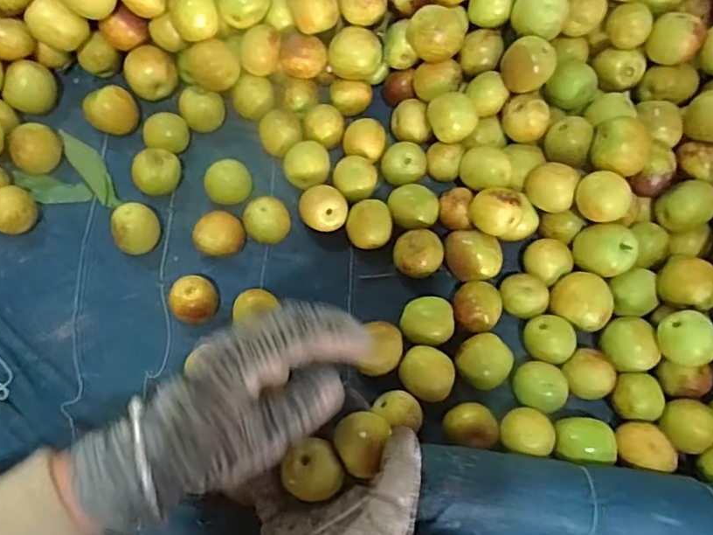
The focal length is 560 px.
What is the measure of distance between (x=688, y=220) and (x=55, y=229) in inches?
19.48

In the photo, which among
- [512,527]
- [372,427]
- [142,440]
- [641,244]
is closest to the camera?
[142,440]

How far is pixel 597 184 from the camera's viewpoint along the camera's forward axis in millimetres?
426

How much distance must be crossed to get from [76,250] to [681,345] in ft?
1.50

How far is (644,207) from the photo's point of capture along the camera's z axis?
0.47 meters

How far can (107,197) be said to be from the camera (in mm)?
448

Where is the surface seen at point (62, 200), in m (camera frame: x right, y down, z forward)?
(-0.241, -0.055, 0.444)

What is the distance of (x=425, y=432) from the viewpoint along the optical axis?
427 mm

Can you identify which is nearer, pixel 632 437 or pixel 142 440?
pixel 142 440

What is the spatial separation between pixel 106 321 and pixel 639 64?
476 mm

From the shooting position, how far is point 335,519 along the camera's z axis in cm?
32.1

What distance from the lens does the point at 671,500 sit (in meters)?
0.38

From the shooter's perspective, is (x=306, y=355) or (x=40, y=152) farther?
(x=40, y=152)

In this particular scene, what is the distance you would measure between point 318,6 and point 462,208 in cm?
19.4

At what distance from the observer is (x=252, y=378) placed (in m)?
0.28

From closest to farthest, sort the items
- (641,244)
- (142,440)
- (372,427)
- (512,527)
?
(142,440) < (372,427) < (512,527) < (641,244)

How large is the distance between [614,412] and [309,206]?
0.909 feet

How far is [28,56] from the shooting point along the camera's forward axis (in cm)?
45.8

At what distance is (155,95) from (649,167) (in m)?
0.41

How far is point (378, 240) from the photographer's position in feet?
1.47

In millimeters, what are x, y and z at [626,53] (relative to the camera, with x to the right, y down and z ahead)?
(220, -175, 473)

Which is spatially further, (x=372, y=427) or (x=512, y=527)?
(x=512, y=527)

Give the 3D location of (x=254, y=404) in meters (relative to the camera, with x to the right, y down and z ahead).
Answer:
(-0.051, 0.069, 0.279)
